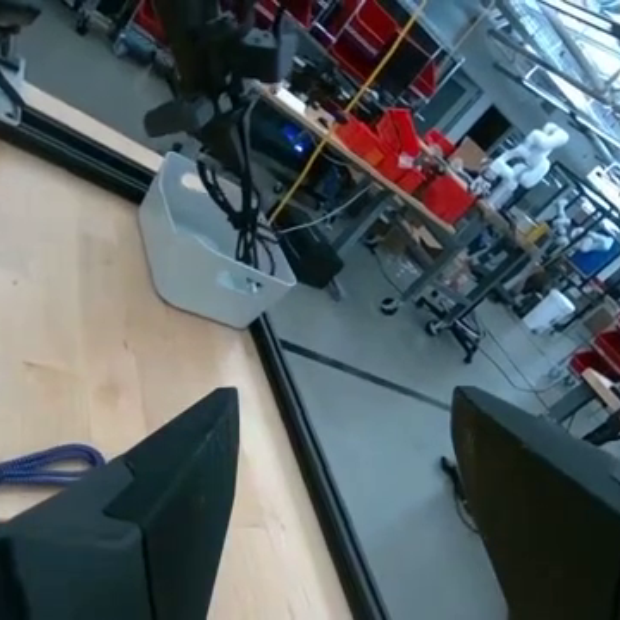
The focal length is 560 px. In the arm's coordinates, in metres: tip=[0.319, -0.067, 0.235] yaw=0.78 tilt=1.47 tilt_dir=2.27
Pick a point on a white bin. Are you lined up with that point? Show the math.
White bin: pixel (205, 283)
Going straight down, the gripper lands: below the picture
Gap right in the picture ≈ 0.022 m
Gap up in the picture ≈ 0.405 m
Picture right, in the arm's axes = (cos(yaw), sin(yaw)) = (cos(0.78), sin(0.78)) = (0.711, 0.703)
Picture up, in the arm's axes = (-sin(yaw), cos(yaw)) = (-0.703, 0.711)
Move = gap right · picture right + gap up · picture up = 0.022 · (0.711, 0.703) + 0.405 · (-0.703, 0.711) = (-0.269, 0.303) m
Target = tip + move = (0.319, -0.067) + (-0.269, 0.303) = (0.050, 0.236) m
Length of the move = √((-0.269)² + 0.303²) = 0.405 m
Lined up (within 0.02 m)? 0.405 ≥ 0.02, so no
